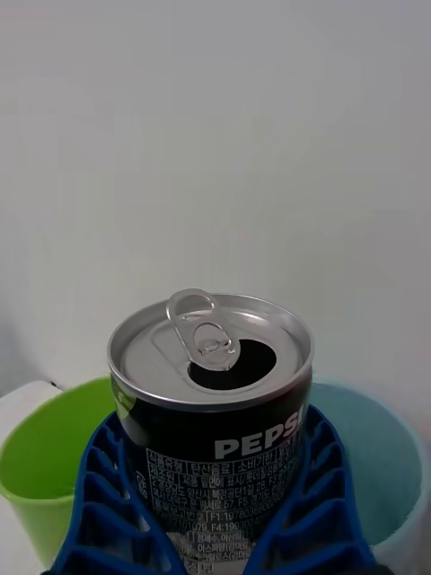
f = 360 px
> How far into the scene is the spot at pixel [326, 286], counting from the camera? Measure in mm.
roughly 319 millimetres
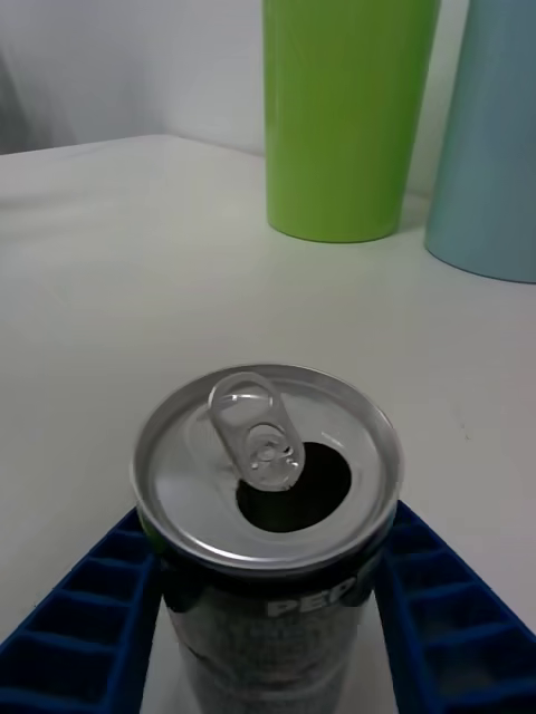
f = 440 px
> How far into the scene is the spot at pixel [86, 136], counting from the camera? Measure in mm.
roughly 1283 millimetres
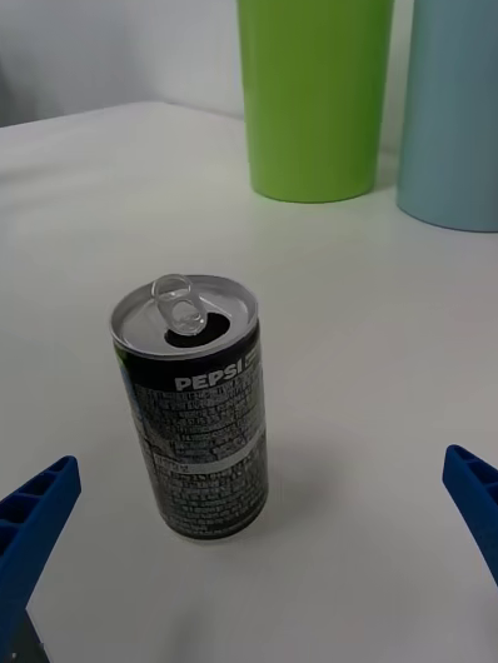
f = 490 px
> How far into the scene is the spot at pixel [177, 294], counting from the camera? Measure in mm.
roughly 177 millimetres
